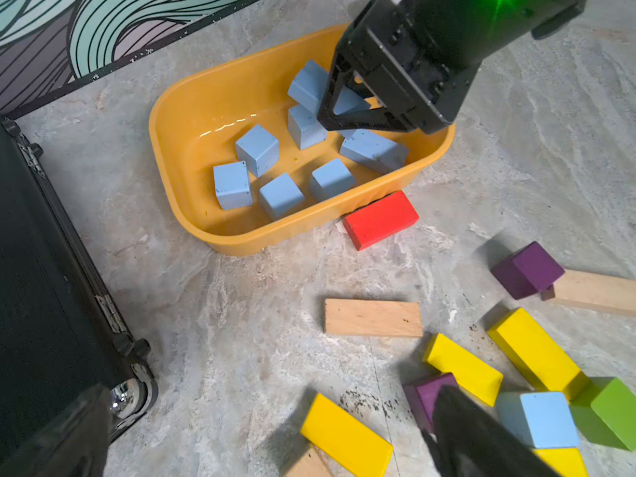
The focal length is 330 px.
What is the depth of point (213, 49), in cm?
41.0
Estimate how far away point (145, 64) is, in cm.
40.4
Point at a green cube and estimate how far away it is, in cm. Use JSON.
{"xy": [613, 418], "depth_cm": 21.2}
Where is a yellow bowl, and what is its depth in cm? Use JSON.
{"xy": [214, 104], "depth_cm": 33.0}
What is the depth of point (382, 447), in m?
0.224
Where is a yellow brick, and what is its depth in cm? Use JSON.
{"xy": [332, 428], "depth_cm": 23.0}
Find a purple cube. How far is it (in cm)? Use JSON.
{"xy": [529, 271], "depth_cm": 25.2}
